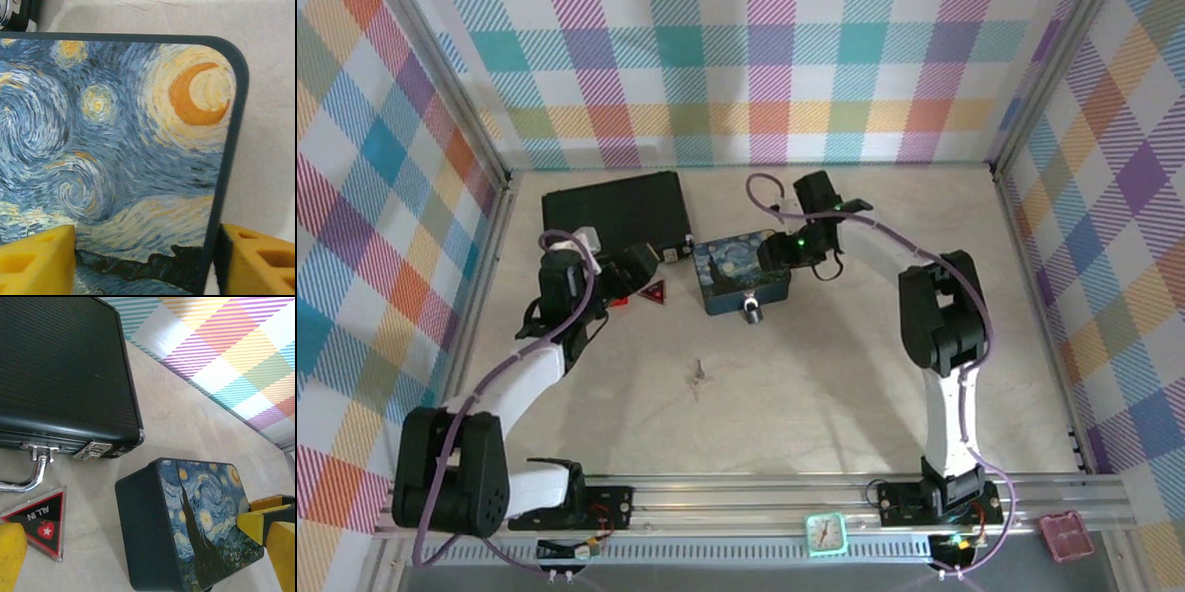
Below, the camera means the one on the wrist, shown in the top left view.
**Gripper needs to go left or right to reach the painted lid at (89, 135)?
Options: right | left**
left

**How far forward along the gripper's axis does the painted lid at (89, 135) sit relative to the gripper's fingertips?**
14 mm.

